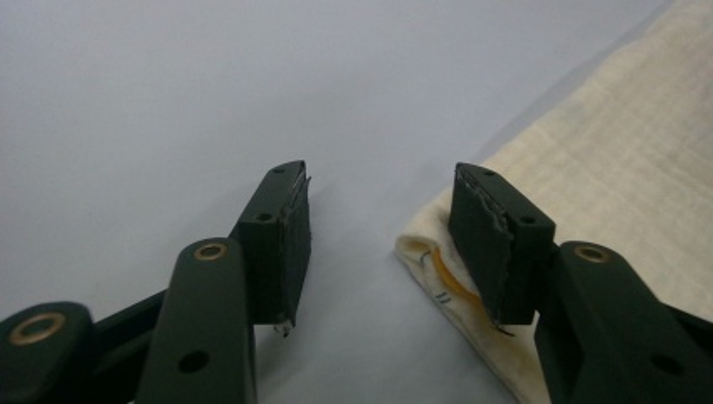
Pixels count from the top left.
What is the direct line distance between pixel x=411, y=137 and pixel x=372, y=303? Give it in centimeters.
7.5 cm.

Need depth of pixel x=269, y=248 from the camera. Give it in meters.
0.079 m.

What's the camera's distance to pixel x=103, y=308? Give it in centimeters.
11.8 cm.

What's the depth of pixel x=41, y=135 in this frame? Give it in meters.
0.142 m.

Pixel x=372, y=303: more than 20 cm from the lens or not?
No.

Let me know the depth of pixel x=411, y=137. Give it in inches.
6.4 in.

